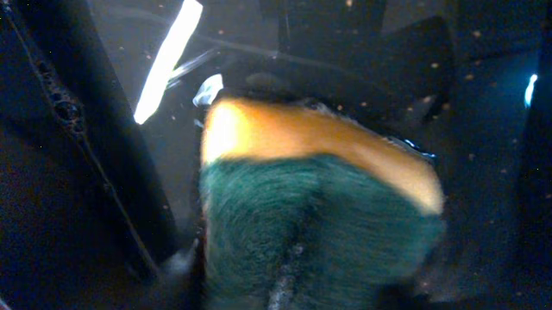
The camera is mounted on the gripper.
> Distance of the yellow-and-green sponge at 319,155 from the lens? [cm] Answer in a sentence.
Looking through the camera, the yellow-and-green sponge at 319,155 is about 6 centimeters away.
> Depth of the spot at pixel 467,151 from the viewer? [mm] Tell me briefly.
The depth of the spot at pixel 467,151 is 79 millimeters.
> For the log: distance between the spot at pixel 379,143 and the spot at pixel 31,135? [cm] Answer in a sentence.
A string stretched from the spot at pixel 379,143 to the spot at pixel 31,135 would measure 9 centimeters.
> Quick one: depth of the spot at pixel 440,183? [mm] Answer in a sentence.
From the viewpoint of this photo, the spot at pixel 440,183 is 83 millimeters away.
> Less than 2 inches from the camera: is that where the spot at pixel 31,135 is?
no
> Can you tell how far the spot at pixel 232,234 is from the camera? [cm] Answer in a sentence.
Measured from the camera, the spot at pixel 232,234 is 6 centimeters away.
